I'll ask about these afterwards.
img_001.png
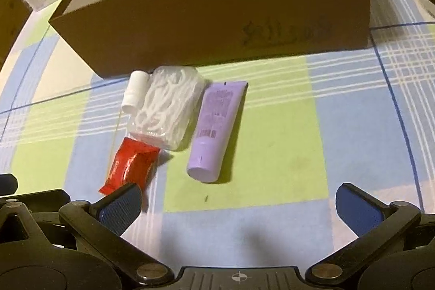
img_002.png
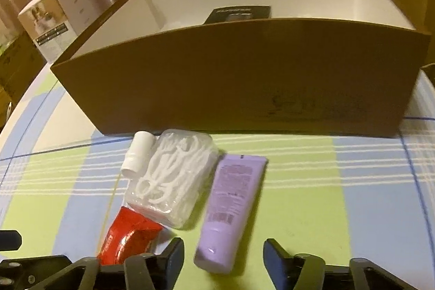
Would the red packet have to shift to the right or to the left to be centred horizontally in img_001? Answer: Right.
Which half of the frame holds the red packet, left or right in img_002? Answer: Left.
